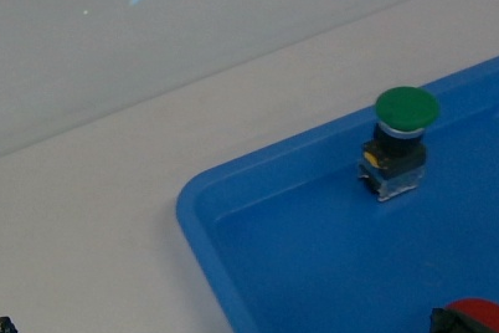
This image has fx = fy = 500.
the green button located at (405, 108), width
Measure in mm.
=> 38
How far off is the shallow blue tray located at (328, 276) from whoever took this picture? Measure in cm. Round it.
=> 33
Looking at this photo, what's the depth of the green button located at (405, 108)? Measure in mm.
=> 314
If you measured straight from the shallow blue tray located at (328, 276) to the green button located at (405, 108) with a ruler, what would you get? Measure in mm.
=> 118
